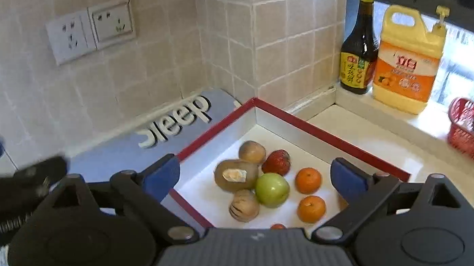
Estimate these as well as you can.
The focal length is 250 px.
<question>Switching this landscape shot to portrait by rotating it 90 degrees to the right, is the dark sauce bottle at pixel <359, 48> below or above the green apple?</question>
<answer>Below</answer>
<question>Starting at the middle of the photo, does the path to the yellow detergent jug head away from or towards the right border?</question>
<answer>Towards</answer>
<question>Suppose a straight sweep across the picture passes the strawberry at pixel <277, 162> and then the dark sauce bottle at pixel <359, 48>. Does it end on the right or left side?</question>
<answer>Right</answer>
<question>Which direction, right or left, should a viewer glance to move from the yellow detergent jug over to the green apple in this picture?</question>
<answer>Left</answer>
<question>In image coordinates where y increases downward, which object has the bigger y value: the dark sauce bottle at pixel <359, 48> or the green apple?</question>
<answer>The green apple</answer>
